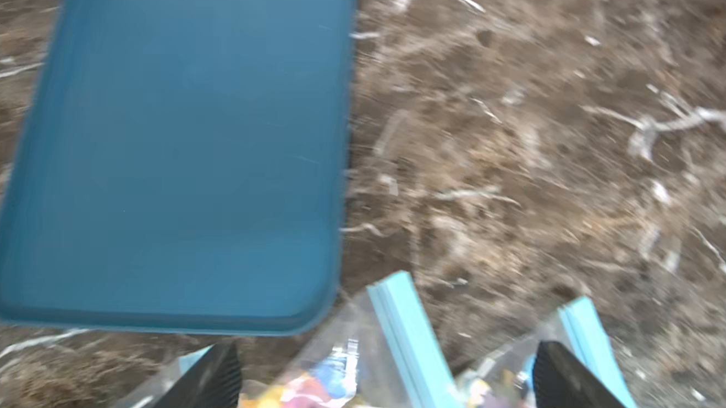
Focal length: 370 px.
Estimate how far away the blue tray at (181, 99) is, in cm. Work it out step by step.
Physical span: about 27.4 cm
Edges: (35, 93), (349, 110)
Span in pixels = sqrt((349 - 35)^2 + (110 - 93)^2) = 314 px
Distance = focal length * physical span / span in pixels = 370 * 27.4 / 314 = 32.3 cm
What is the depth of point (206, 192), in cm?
28.9
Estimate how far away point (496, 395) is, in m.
0.231
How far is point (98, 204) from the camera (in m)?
0.294
